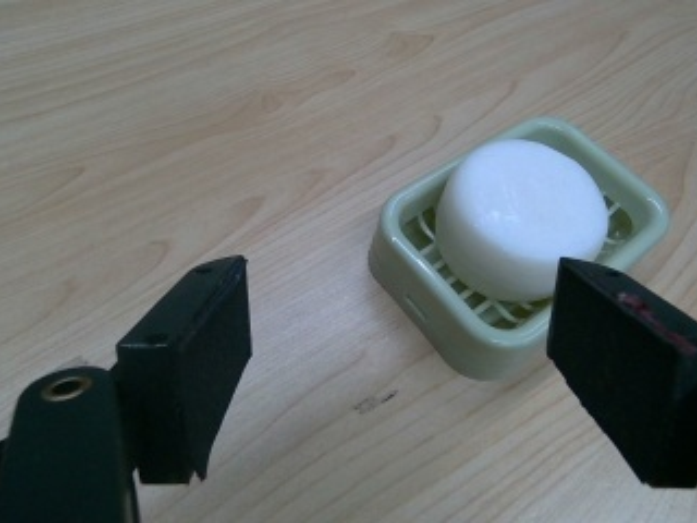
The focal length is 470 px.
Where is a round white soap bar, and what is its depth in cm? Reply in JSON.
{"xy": [519, 214], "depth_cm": 17.9}
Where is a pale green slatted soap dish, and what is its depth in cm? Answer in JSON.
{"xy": [484, 332], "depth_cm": 17.6}
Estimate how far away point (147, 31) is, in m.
0.293
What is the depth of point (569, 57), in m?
0.318
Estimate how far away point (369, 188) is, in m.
0.246
